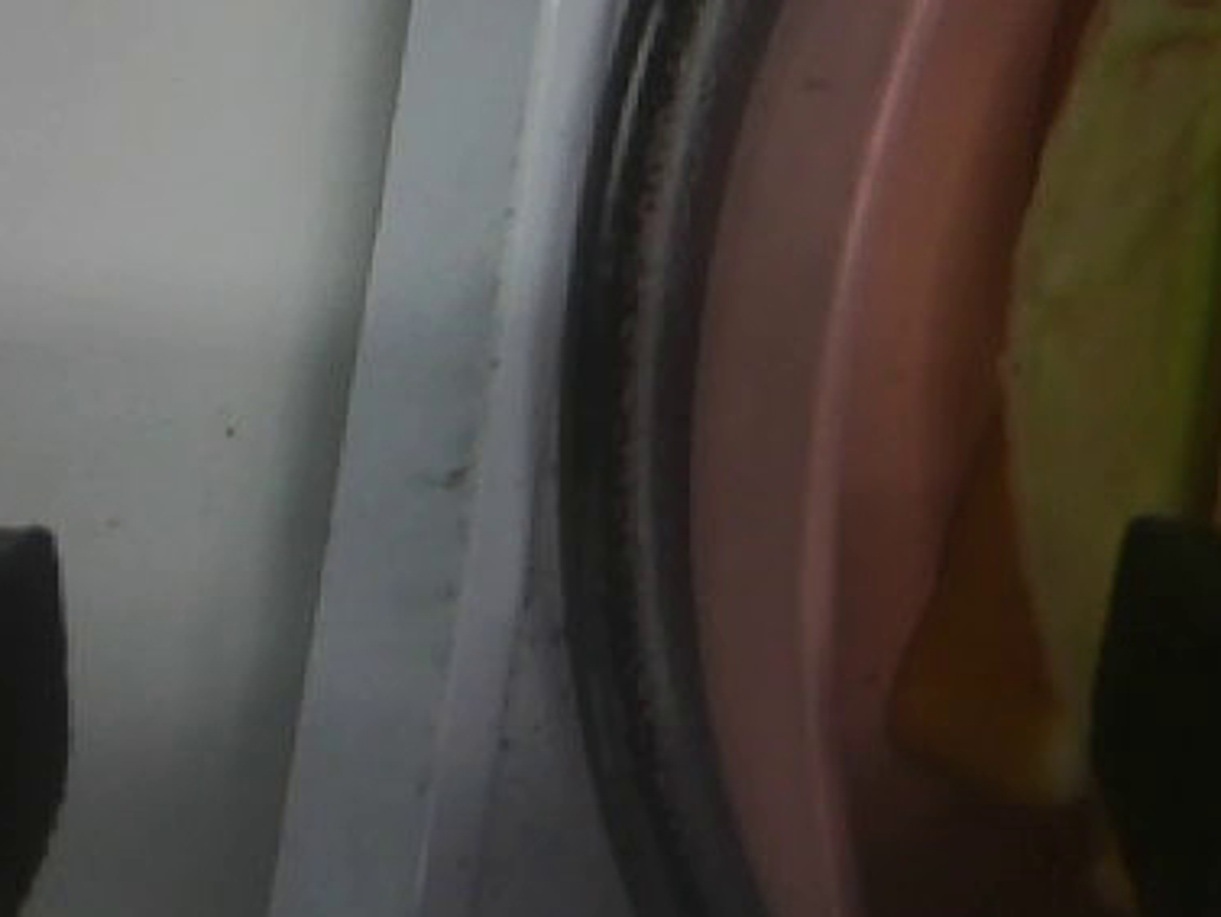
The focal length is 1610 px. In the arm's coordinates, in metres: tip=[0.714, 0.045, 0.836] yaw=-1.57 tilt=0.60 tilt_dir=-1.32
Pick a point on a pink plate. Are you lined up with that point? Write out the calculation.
Pink plate: at (934, 915)
Going straight down, the gripper lands at: (155, 345)
Gap right in the image ~ 0.061 m
Gap up in the image ~ -0.058 m
Image right, in the arm's axes = (cos(yaw), sin(yaw)) = (cos(-1.57), sin(-1.57)) = (0.001, -1.000)
Image up, in the arm's axes = (-sin(yaw), cos(yaw)) = (1.000, 0.001)
Move = gap right * image right + gap up * image up = 0.061 * (0.001, -1.000) + (-0.058) * (1.000, 0.001) = (-0.058, -0.061) m
Target = tip + move = (0.714, 0.045) + (-0.058, -0.061) = (0.656, -0.016) m
Length of the move = sqrt((-0.058)**2 + (-0.061)**2) = 0.084 m
Lined up (within 0.02 m)? 0.084 >= 0.02, so no
